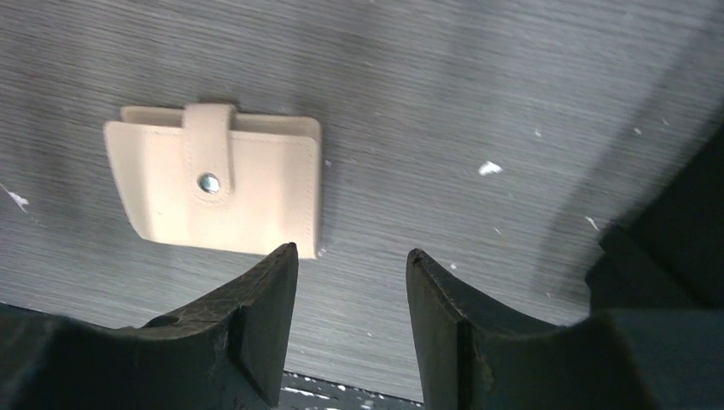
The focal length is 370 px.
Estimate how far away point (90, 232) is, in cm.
23.2
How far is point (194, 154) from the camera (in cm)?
17.4
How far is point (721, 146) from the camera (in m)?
0.162
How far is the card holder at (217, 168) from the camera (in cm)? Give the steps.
True span: about 10.6 cm
Edges: (111, 168), (319, 185)
Apparent span = sqrt((319 - 111)^2 + (185 - 168)^2) = 209 px
Depth = focal length * true span / apparent span = 370 * 10.6 / 209 = 18.8 cm
